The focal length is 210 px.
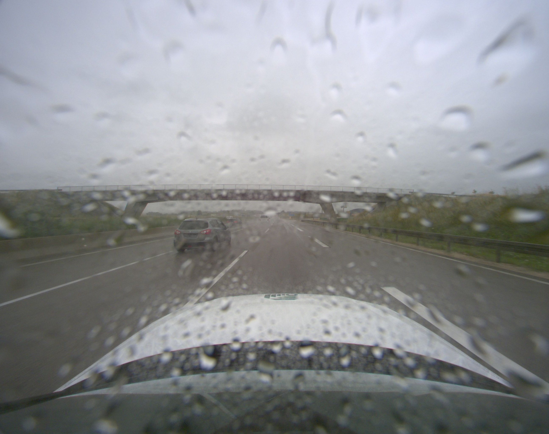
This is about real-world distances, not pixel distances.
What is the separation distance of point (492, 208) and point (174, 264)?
17606 mm

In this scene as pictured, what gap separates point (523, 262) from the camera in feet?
22.8

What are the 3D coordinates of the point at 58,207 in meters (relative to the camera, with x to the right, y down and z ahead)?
(-41.18, -1.43, 38.49)

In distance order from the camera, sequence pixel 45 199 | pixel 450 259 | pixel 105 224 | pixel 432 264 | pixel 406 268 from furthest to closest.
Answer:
pixel 45 199 > pixel 105 224 > pixel 450 259 > pixel 432 264 > pixel 406 268

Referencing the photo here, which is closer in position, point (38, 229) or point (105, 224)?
point (38, 229)

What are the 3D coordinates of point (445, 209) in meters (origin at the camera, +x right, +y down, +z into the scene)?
(13.35, -0.50, 16.41)

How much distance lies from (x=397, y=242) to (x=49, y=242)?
17.4 metres

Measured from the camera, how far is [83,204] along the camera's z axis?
146 ft

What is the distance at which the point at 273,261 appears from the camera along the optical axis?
6.99m

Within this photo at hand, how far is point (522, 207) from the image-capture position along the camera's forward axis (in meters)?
10.9

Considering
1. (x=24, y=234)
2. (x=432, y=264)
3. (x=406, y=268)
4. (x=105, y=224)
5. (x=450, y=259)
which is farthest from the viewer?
(x=105, y=224)

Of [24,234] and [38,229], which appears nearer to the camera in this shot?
[24,234]

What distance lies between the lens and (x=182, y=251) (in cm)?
698

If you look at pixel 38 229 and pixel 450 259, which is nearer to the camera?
pixel 450 259

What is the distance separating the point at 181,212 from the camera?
23.5 feet

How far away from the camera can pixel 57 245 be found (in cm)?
922

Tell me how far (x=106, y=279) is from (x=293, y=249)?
6.85m

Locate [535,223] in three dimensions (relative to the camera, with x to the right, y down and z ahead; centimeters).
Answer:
(1190, 34, 950)

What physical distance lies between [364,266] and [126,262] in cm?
729

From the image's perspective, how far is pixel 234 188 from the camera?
140ft

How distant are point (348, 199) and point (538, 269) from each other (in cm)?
3897

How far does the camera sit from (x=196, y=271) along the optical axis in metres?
7.08

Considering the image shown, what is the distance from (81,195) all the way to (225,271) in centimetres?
5596
